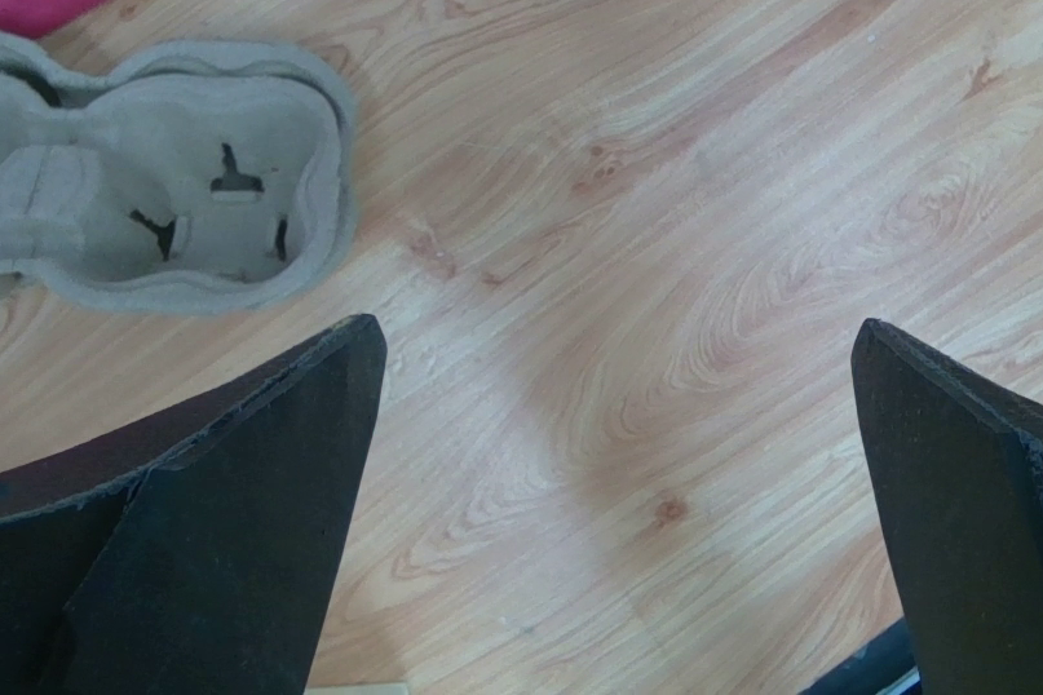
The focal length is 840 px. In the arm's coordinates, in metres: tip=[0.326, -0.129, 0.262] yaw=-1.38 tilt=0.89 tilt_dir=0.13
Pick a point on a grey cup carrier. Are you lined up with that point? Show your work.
Grey cup carrier: pixel (53, 180)
Going straight down, the gripper lands at: (578, 286)
Gap right in the image ≈ -0.195 m
Gap up in the image ≈ 0.041 m
Image right, in the arm's axes = (cos(yaw), sin(yaw)) = (cos(-1.38), sin(-1.38)) = (0.190, -0.982)
Image up, in the arm's axes = (-sin(yaw), cos(yaw)) = (0.982, 0.190)
Move = gap right · image right + gap up · image up = -0.195 · (0.190, -0.982) + 0.041 · (0.982, 0.190) = (0.003, 0.199) m
Goal = tip + move = (0.326, -0.129) + (0.003, 0.199) = (0.329, 0.070) m
Distance to move = √(0.003² + 0.199²) = 0.199 m
Lined up (within 0.02 m)? 0.199 ≥ 0.02, so no
